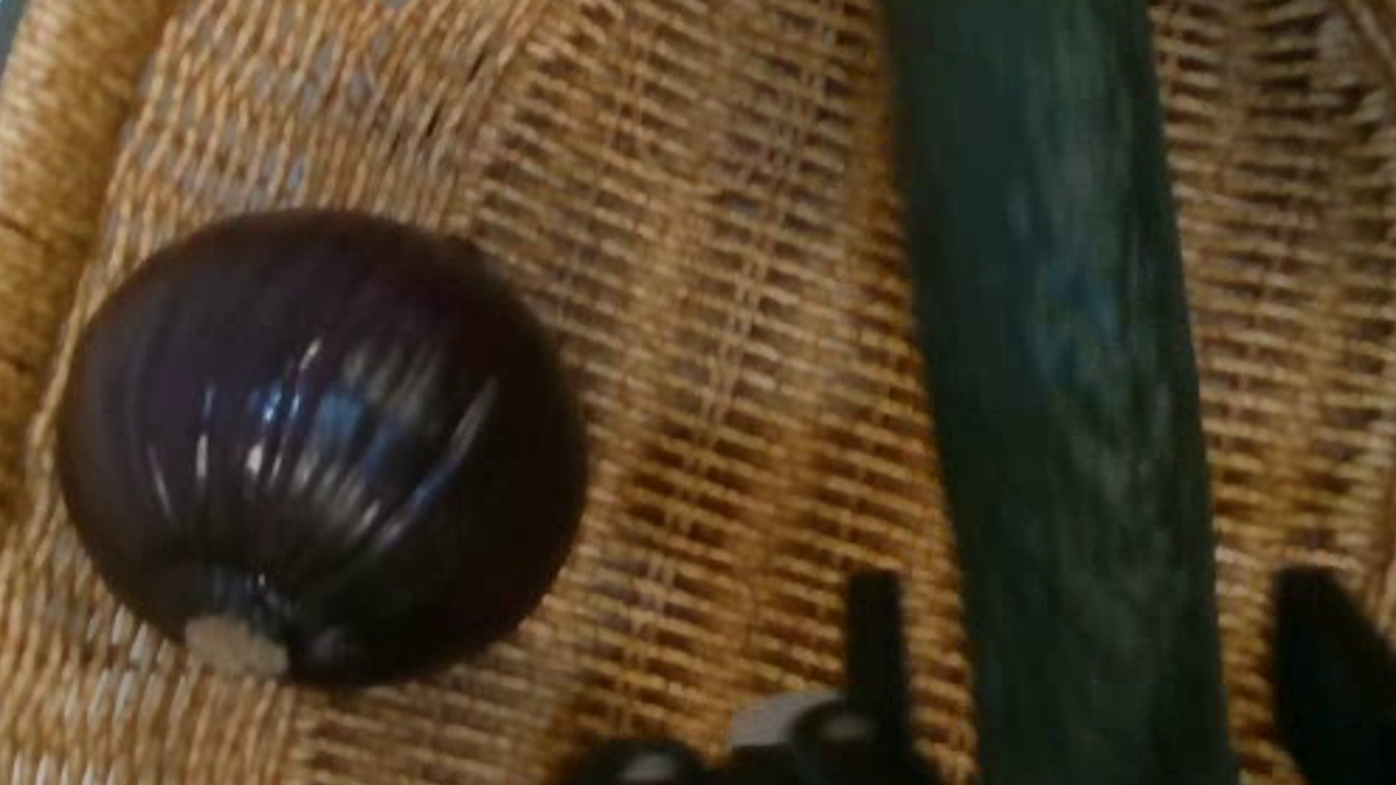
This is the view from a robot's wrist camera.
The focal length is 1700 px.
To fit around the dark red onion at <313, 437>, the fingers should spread 7.8 cm.
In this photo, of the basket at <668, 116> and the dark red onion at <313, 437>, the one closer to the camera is the dark red onion.
